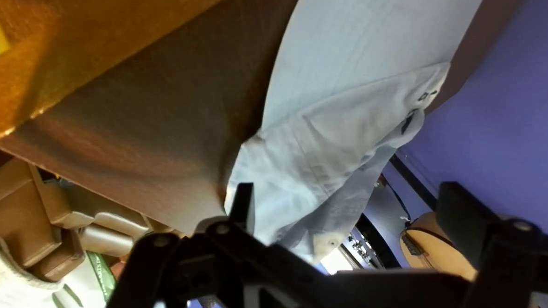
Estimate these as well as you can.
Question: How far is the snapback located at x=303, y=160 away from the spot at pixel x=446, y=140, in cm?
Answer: Around 53.3cm

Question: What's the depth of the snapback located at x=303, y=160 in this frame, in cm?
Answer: Around 17.9cm

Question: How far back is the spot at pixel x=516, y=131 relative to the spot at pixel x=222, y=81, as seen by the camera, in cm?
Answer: Around 32.0cm

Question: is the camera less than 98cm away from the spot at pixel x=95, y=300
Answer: No

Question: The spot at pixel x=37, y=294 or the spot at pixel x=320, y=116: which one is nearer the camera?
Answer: The spot at pixel x=320, y=116

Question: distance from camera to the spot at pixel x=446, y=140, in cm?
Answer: Around 61.7cm

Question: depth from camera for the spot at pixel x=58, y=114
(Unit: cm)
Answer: Around 11.2cm

